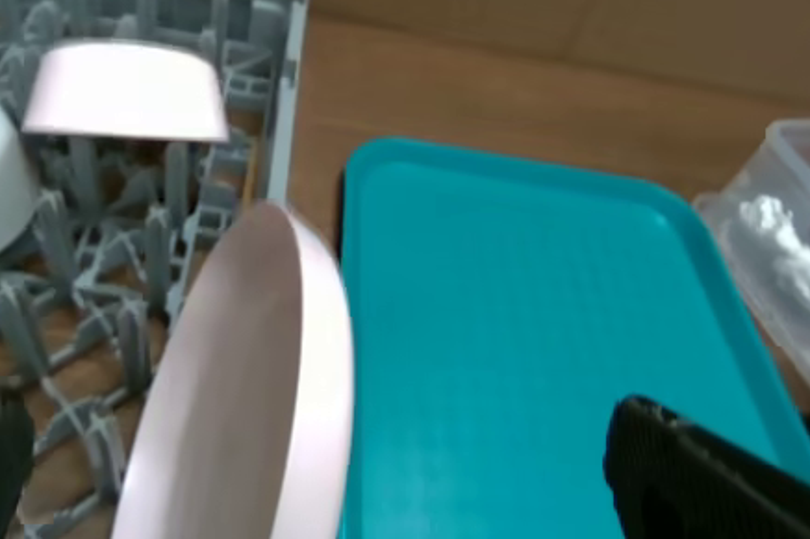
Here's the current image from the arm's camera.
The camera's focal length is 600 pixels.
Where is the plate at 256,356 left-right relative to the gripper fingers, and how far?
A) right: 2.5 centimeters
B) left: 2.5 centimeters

B) left: 2.5 centimeters

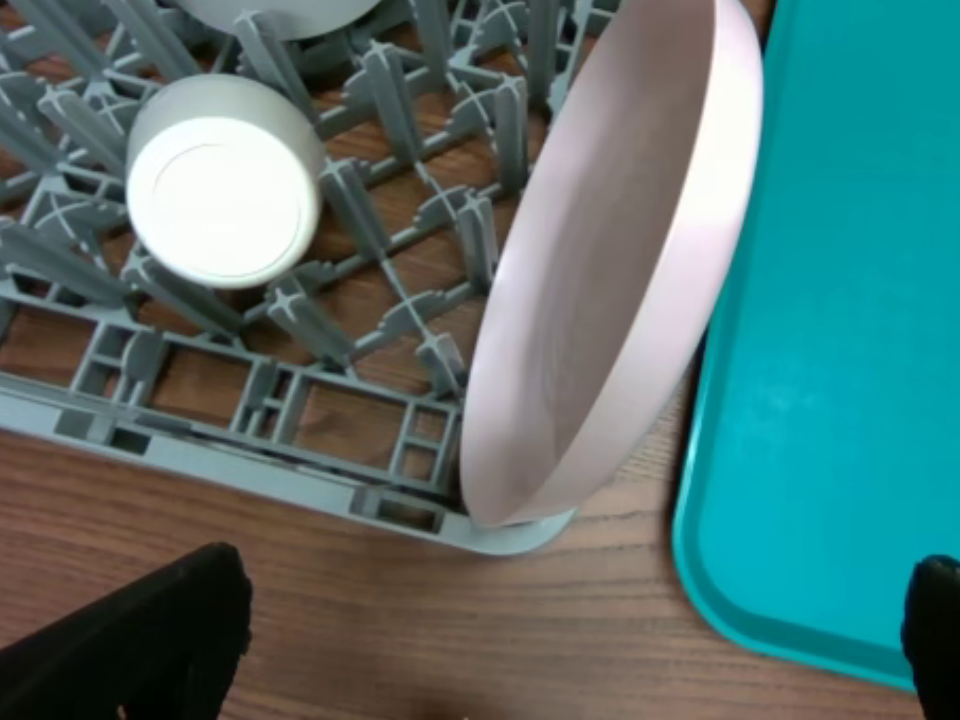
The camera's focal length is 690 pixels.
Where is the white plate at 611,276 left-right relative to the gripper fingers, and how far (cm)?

right: 1.1 centimeters

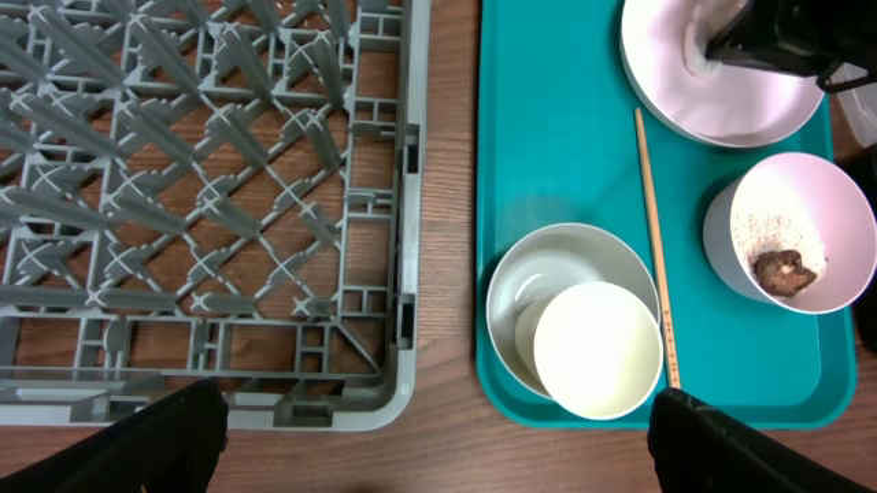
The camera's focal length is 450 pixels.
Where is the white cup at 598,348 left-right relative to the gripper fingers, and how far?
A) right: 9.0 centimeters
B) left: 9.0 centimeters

A) right: 9.0 centimeters

